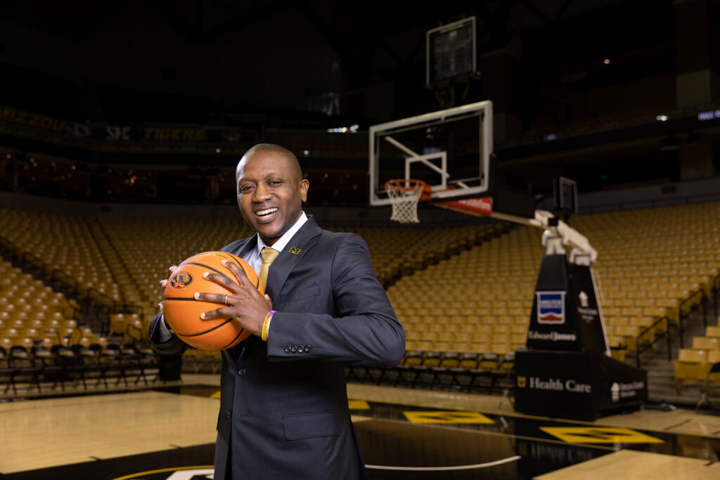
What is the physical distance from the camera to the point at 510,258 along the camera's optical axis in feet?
50.6

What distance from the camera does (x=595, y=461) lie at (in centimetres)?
558

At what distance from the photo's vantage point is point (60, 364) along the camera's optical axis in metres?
10.7

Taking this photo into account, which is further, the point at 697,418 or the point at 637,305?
the point at 637,305

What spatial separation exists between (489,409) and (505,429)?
1.70 meters

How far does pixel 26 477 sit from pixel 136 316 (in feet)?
29.8

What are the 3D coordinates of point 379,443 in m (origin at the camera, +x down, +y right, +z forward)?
(2.09, 0.20, 6.32)

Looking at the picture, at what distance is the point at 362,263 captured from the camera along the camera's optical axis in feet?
5.60

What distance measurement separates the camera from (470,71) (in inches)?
372

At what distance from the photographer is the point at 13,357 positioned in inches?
392

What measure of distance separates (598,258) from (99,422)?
10.7 metres

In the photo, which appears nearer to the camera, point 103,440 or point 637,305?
point 103,440

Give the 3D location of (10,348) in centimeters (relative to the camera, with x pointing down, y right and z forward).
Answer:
(176, -569, 1005)

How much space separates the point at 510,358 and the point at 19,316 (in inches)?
361

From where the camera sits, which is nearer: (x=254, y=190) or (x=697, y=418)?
(x=254, y=190)

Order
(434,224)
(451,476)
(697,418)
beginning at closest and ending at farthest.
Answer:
(451,476)
(697,418)
(434,224)

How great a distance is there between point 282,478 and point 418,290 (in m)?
13.5

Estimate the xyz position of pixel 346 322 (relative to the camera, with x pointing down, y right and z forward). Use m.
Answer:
(0.21, -0.03, 1.53)

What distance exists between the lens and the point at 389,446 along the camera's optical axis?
6176 mm

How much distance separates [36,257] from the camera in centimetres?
1514

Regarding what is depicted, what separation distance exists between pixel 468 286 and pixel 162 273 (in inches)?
307

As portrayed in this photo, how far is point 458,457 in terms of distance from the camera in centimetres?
570

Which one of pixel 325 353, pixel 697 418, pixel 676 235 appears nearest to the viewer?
pixel 325 353
